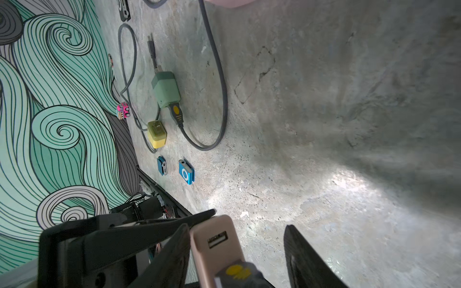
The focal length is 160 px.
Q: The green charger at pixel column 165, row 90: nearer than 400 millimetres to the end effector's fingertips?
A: Yes
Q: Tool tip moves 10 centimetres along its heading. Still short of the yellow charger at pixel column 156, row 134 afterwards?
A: Yes
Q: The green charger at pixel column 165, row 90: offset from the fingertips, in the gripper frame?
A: Left: 110 millimetres, up: 43 millimetres, forward: 196 millimetres
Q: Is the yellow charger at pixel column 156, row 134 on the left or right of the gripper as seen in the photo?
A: left
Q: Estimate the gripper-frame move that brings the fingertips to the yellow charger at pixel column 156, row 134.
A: Left: 169 millimetres, down: 52 millimetres, forward: 251 millimetres
